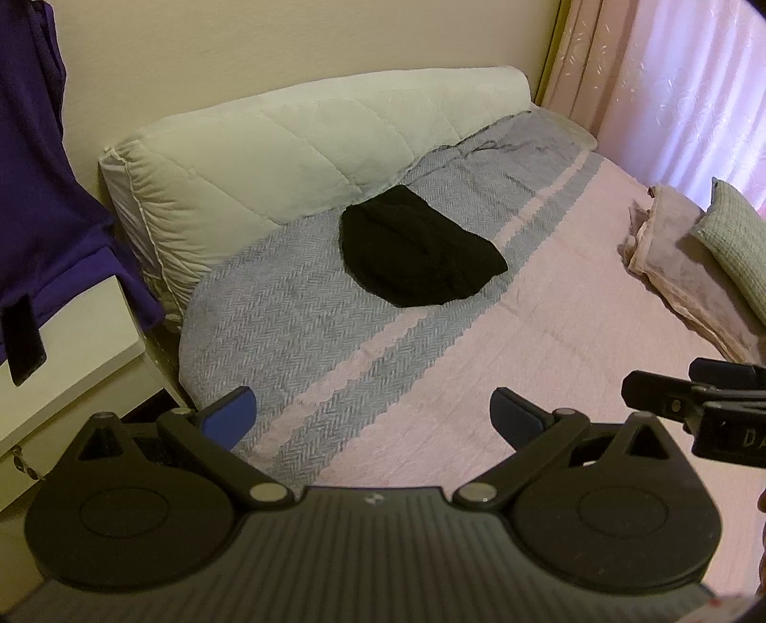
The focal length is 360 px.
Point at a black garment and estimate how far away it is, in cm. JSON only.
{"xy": [417, 252], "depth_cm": 60.5}
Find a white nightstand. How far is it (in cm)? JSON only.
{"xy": [72, 345], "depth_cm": 32.0}
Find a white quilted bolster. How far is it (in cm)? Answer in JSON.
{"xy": [297, 149], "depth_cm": 57.7}
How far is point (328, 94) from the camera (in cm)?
61.4
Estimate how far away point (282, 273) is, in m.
0.555
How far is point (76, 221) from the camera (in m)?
0.417
